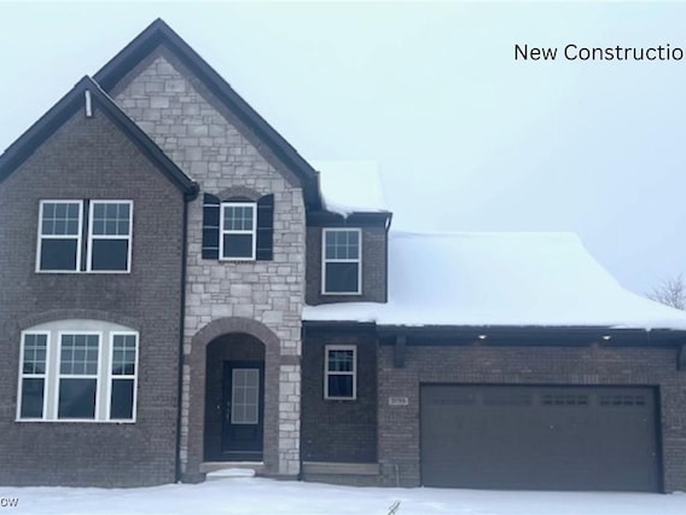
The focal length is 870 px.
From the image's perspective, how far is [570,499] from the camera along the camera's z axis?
1641 centimetres

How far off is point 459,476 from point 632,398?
158 inches

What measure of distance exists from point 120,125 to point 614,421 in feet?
39.2

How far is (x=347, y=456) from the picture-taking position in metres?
19.3

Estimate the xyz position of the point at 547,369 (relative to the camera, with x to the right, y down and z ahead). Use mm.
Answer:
(4303, 2349, 18327)

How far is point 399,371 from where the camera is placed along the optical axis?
18.3 meters

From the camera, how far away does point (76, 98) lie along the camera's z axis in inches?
695

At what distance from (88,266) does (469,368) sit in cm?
810

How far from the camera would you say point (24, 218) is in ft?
57.6

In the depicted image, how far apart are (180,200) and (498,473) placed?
867 cm

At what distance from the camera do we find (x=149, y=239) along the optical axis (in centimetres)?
1750

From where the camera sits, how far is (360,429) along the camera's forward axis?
1939cm

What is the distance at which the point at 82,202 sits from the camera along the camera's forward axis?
57.8ft

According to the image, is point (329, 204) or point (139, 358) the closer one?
point (139, 358)

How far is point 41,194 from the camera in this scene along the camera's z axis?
17.6 m

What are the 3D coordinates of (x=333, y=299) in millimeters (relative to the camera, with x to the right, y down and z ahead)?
(-209, 961, 20077)

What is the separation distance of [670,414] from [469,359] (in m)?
4.28

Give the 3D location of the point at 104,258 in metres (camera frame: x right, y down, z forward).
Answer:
(-4.80, 0.01, 17.50)

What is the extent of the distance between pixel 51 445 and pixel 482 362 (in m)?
8.84
